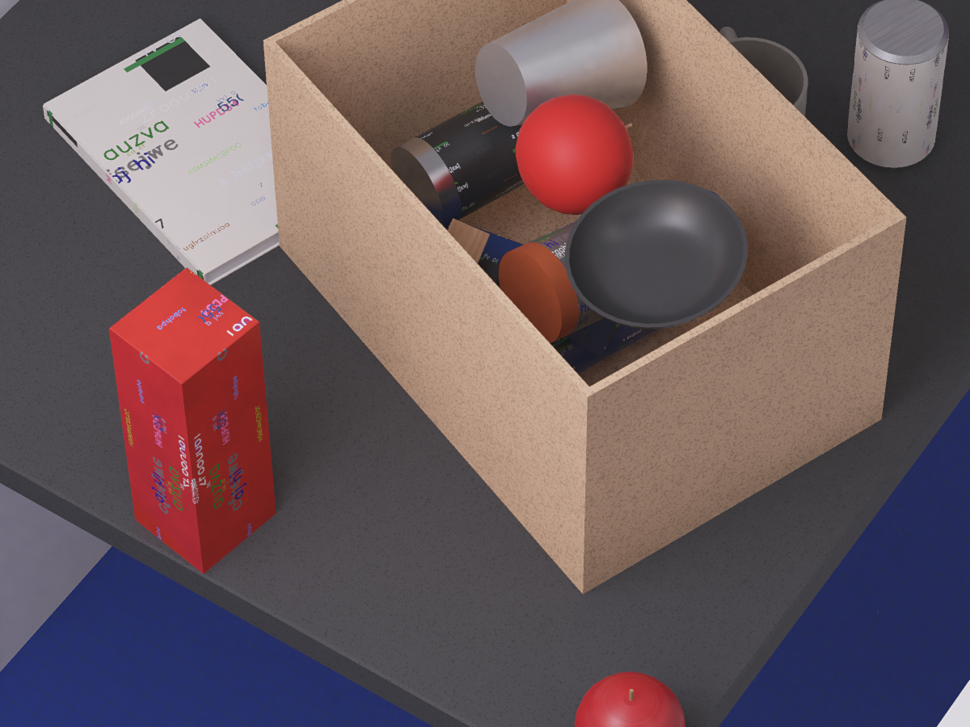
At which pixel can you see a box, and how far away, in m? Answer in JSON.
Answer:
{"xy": [194, 418], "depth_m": 2.461}

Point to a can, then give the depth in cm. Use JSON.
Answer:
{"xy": [897, 82], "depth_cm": 273.6}

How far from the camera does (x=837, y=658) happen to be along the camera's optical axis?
3517 millimetres

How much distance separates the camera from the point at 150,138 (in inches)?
110.93

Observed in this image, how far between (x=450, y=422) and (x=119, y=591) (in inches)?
39.31

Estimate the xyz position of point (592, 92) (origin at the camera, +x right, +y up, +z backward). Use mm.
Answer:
(75, 190, -2644)

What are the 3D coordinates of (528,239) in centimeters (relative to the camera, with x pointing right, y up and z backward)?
(3.2, 9.1, -277.1)

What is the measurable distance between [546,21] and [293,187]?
216 mm

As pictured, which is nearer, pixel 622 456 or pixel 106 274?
pixel 622 456

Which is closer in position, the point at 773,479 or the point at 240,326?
the point at 240,326

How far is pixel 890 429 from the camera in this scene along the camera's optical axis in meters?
2.664

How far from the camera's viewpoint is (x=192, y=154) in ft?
9.211

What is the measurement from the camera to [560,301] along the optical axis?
2536mm

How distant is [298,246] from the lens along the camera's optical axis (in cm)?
273.7

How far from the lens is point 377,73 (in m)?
2.694

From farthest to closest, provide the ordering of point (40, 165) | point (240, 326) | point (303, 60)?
point (40, 165)
point (303, 60)
point (240, 326)

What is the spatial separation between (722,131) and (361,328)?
0.294 m

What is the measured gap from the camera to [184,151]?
110.61 inches

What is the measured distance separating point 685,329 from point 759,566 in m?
0.211
